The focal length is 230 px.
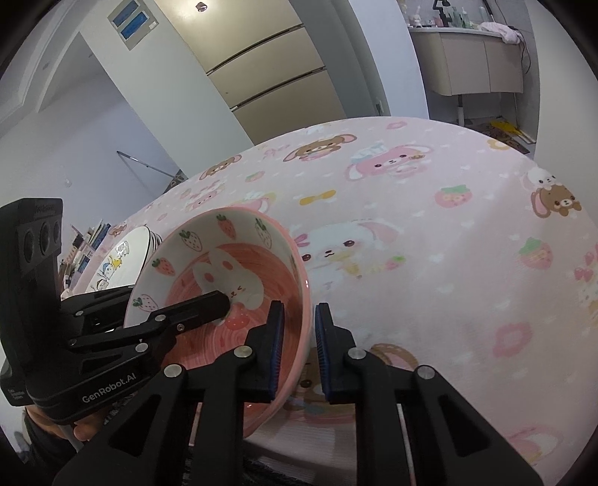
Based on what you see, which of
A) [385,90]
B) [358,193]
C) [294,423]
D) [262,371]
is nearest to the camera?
[262,371]

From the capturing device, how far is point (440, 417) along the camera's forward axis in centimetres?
4.2

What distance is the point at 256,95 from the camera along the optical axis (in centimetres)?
91.6

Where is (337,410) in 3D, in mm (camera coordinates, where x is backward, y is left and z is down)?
(-97, -21, 83)

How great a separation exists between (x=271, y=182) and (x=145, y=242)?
187mm

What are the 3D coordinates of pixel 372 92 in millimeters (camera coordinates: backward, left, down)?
(-1188, -490, -1026)

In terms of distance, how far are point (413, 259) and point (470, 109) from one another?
6.439ft

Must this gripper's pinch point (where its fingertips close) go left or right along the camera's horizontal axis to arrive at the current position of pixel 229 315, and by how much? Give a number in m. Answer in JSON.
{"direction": "left", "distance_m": 0.048}

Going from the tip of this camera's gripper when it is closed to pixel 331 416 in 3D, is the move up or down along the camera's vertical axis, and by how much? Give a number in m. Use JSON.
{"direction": "down", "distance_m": 0.050}

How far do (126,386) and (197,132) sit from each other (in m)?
1.933

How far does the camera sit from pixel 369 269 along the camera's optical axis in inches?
5.62

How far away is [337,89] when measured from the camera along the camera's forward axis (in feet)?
4.256

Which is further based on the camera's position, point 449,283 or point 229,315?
point 229,315

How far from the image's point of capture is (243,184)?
29.7 centimetres

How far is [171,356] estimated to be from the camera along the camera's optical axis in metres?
0.126

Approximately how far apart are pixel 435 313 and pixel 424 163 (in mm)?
142

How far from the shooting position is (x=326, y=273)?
6.12 inches

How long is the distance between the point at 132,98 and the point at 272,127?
1.369 metres

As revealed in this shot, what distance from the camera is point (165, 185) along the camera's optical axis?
2.975 meters

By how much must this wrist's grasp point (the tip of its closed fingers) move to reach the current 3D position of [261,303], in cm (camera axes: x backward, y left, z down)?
(-1.2, 2.4, -0.2)

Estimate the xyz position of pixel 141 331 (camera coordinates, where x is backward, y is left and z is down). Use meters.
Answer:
(-0.095, 0.082, 0.043)

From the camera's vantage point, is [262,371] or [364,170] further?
[364,170]

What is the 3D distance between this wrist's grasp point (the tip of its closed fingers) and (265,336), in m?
0.045

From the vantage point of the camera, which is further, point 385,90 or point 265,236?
point 385,90

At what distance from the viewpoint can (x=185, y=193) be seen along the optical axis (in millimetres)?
386

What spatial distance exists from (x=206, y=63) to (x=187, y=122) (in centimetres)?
84.0

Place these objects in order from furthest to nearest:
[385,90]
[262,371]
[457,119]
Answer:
[457,119]
[385,90]
[262,371]
